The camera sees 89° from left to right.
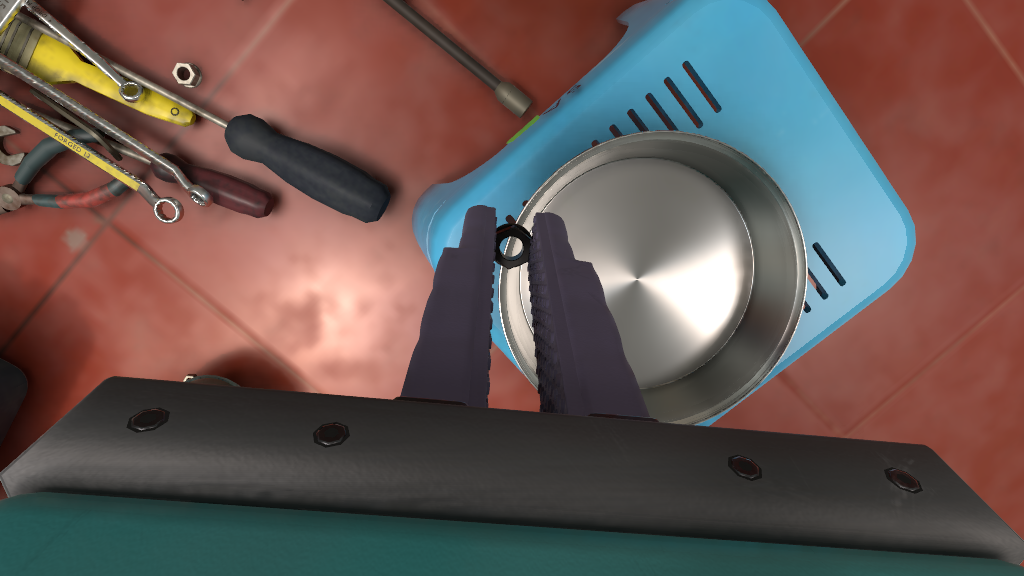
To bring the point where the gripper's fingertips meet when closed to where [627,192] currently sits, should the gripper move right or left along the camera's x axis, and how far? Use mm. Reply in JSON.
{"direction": "right", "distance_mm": 60}

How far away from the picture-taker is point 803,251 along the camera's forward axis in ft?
0.815

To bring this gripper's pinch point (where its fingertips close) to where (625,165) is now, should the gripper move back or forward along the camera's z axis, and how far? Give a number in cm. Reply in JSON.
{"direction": "forward", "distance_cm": 5.8}

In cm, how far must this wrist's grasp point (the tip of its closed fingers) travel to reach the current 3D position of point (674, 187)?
10.9

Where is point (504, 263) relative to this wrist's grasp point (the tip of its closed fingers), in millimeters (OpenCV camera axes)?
(-3, 10, -1)

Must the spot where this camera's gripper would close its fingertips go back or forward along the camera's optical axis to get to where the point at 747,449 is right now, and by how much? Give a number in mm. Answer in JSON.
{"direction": "back", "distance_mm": 129}

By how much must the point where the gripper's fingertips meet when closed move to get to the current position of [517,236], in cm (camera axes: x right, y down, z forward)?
(0.2, 0.0, -0.4)

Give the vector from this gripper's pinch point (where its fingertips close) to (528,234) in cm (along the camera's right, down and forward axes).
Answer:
(0.7, -0.2, 0.4)

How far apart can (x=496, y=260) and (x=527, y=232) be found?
0.018 m

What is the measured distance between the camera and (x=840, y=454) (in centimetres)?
8.0

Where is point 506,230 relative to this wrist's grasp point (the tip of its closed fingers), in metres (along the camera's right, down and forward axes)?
(-0.002, -0.002, -0.004)

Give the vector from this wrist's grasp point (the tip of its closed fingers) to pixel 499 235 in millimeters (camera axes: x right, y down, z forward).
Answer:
(-5, 0, -4)

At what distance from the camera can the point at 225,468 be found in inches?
2.51

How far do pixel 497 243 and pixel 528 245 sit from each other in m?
0.012

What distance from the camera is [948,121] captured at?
42.5cm

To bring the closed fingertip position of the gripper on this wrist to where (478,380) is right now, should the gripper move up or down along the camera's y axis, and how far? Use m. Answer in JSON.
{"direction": "down", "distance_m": 0.039}

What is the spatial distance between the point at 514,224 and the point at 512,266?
17mm

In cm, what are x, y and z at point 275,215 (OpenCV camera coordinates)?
(-19.3, -5.9, 42.3)

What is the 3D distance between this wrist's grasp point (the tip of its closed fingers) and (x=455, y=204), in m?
0.086

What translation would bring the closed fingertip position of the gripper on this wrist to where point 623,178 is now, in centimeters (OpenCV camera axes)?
(5.7, -3.6, 5.9)
